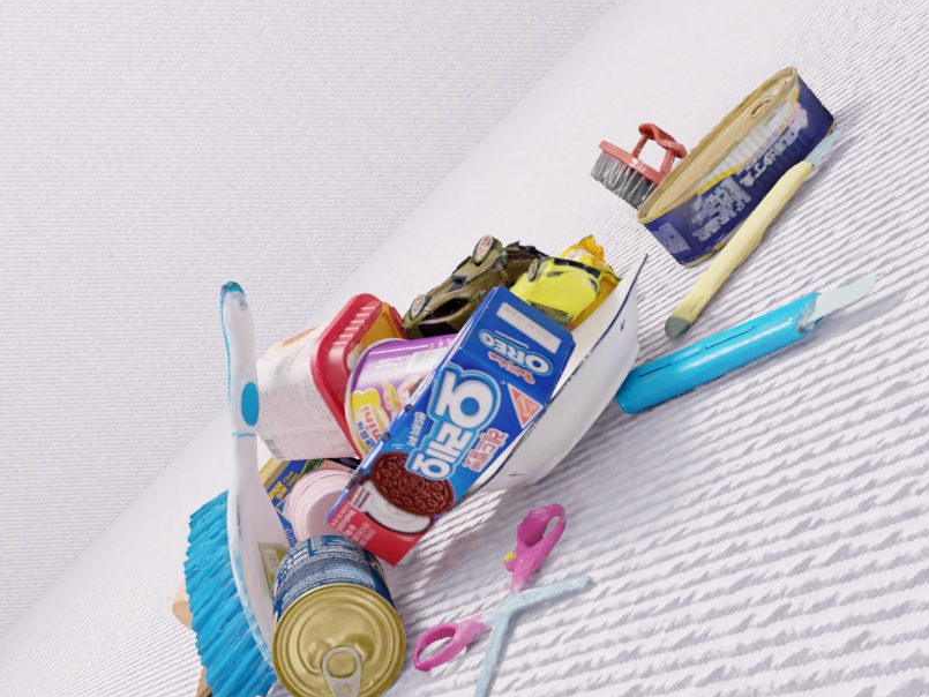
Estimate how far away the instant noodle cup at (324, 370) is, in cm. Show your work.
Edge pixels: (357, 294), (356, 457)
True size across the view: about 13.0 cm
Size in the image = sqrt((357 - 356)^2 + (457 - 294)^2) = 163 px
Focal length: about 1060 px
Depth = focal length * true size / size in the image = 1060 * 13.0 / 163 = 84.5 cm
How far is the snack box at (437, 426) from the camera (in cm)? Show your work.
Edge pixels: (545, 314), (368, 550)
True size across the view: about 17.1 cm
Size in the image = sqrt((545 - 368)^2 + (550 - 314)^2) = 295 px
Depth = focal length * true size / size in the image = 1060 * 17.1 / 295 = 61.4 cm
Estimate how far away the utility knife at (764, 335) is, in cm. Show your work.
Edge pixels: (616, 398), (875, 285)
True size across the view: about 14.8 cm
Size in the image = sqrt((875 - 616)^2 + (398 - 285)^2) = 283 px
Depth = focal length * true size / size in the image = 1060 * 14.8 / 283 = 55.4 cm
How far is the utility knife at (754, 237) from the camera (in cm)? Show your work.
Edge pixels: (836, 124), (668, 337)
True size across the view: about 17.1 cm
Size in the image = sqrt((836 - 668)^2 + (337 - 124)^2) = 271 px
Depth = focal length * true size / size in the image = 1060 * 17.1 / 271 = 66.9 cm
